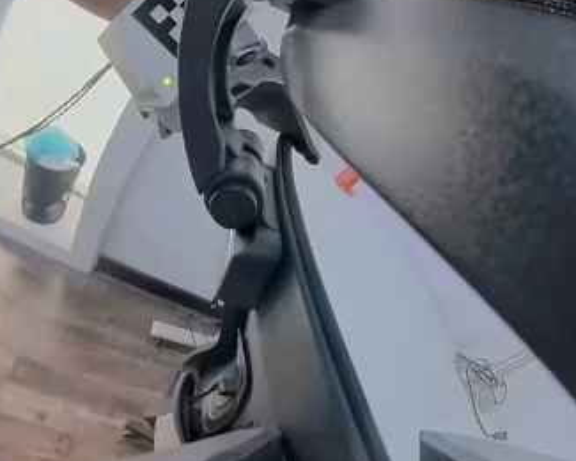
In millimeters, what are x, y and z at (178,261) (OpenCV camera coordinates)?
(-441, 109, 1081)

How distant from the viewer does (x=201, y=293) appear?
1.178 metres

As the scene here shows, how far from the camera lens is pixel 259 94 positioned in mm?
255

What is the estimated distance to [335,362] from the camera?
0.091 metres

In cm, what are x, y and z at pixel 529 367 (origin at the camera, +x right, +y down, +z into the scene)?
(50.6, 26.5, 36.6)

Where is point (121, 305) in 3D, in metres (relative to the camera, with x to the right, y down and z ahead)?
(-0.688, 0.264, 1.026)

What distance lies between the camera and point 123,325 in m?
0.966

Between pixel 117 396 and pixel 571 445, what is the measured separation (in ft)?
4.155

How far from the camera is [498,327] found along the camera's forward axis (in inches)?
19.95

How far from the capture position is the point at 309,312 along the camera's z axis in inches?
4.23

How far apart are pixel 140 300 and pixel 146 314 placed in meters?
0.070

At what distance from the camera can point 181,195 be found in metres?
0.937

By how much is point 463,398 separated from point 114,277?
1.305 meters

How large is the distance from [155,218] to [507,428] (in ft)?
3.968

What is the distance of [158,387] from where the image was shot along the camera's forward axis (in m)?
0.856

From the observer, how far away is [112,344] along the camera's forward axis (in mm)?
883
